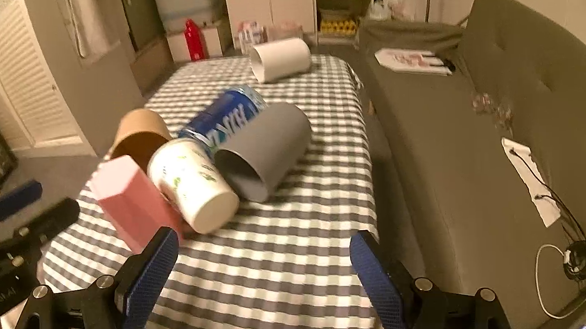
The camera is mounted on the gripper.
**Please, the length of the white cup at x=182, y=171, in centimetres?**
10.1

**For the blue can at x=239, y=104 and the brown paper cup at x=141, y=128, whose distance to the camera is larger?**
blue can

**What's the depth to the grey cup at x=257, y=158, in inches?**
9.1

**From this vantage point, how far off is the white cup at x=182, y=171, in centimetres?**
22.9

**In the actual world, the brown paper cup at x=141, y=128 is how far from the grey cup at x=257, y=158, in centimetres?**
13.7

